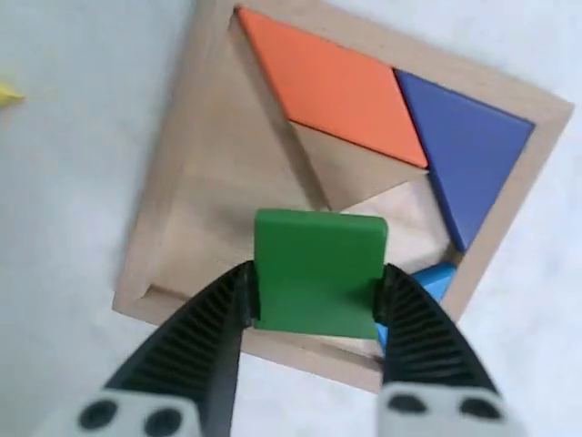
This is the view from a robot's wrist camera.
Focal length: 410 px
<question>For the blue triangle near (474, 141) to end up horizontally centred in the image, which way sideways does it need to move?</question>
<answer>Left</answer>
<question>Would the green square be narrow enough to fit between fingers spread 90 millimeters apart? (Y/N)</question>
<answer>Y</answer>
<question>Could you work out how the green square near (318, 259) must move to reach the blue triangle near (474, 141), in terms of the camera's left/right, up/down and forward/back?</question>
<answer>Right by 52 millimeters, up by 38 millimeters and forward by 14 millimeters</answer>
